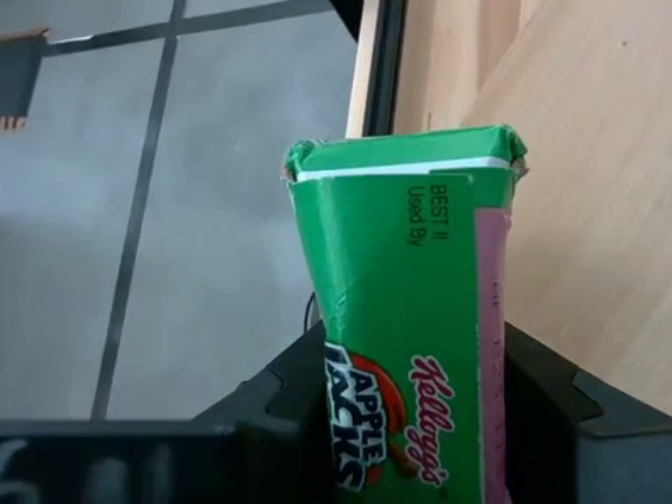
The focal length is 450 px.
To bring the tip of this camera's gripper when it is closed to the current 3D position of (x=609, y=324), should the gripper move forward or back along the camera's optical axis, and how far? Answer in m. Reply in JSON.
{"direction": "forward", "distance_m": 0.049}

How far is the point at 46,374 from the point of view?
171.7cm

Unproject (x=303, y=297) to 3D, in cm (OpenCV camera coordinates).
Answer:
(-9.1, 12.9, 130.0)

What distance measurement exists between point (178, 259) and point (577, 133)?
59.02 inches

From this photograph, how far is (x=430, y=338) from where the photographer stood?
63 millimetres

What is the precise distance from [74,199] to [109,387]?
0.75m

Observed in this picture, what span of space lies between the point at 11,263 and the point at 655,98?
227.6 cm

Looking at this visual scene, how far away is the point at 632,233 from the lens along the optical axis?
15.9 centimetres

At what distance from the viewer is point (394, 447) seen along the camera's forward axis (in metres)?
0.07

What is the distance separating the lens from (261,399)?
0.212 ft

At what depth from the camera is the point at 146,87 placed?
1.78 metres

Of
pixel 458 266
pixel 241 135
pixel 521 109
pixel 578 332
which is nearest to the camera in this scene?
pixel 458 266

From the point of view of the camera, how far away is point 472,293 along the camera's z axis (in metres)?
0.06

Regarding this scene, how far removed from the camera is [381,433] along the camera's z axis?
0.07 meters

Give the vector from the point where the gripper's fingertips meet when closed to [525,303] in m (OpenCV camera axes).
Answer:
(0.055, 0.000, 0.063)

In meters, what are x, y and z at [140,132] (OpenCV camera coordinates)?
(-0.720, -0.444, 1.743)

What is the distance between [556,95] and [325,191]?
157 millimetres

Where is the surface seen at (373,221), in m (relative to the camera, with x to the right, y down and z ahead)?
(0.005, -0.004, 0.064)

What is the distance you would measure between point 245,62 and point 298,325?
36.18 inches

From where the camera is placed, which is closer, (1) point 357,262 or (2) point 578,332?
(1) point 357,262

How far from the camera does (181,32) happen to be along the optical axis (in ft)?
5.73

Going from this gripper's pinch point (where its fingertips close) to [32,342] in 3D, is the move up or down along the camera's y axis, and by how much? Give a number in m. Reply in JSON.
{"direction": "down", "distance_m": 0.320}

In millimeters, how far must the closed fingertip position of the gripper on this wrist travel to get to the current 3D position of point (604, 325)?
94

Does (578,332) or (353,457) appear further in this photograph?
(578,332)

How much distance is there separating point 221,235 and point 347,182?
1.46 metres

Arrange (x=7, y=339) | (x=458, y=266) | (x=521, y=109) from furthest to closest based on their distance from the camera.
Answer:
(x=7, y=339)
(x=521, y=109)
(x=458, y=266)

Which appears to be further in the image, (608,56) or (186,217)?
(186,217)
